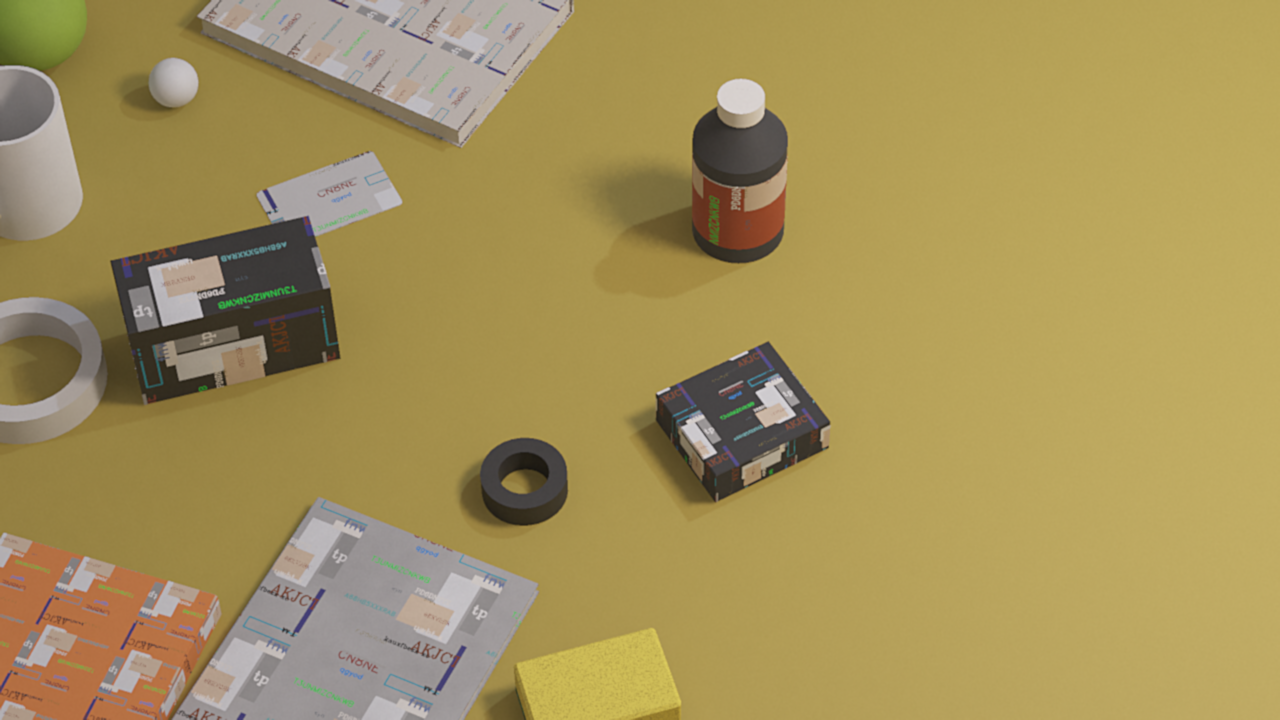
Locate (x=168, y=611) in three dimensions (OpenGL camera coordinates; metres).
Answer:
(-0.284, -0.151, -1.805)

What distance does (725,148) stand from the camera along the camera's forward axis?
75.57 inches

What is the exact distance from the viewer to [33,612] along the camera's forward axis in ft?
5.925

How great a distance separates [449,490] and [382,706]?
16.7cm

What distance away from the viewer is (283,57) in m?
2.098

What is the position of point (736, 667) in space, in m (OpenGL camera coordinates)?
(0.058, -0.185, -1.801)

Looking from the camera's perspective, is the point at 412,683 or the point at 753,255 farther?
the point at 753,255

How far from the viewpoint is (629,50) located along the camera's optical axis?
2.114m

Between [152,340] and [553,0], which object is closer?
[152,340]

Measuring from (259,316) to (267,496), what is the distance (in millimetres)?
114

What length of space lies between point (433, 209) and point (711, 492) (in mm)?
303

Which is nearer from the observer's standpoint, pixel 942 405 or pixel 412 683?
pixel 412 683

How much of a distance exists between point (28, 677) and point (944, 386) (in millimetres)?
604

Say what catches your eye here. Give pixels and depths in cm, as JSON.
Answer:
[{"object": "bottle", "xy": [739, 176], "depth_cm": 192.4}, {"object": "card", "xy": [333, 194], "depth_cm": 203.4}]

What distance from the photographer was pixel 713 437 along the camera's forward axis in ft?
6.132

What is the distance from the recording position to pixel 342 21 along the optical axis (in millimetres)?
2110

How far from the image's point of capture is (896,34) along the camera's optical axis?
212.1cm

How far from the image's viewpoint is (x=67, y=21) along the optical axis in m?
2.067
